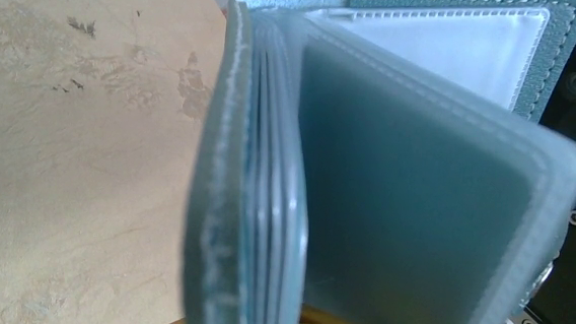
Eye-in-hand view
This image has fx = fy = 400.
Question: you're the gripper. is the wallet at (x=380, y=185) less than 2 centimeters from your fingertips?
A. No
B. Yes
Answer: A

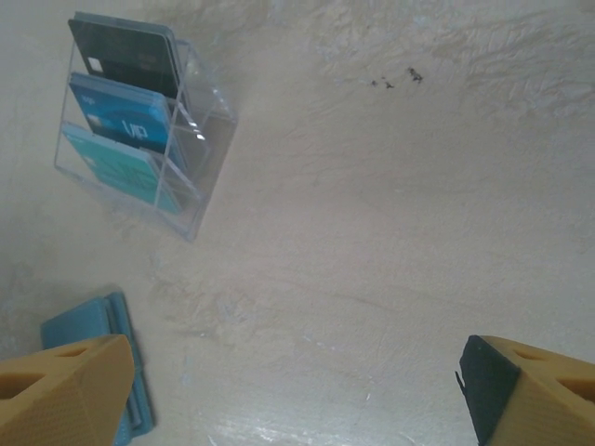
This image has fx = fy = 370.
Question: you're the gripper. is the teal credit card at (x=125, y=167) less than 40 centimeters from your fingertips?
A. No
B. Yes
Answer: B

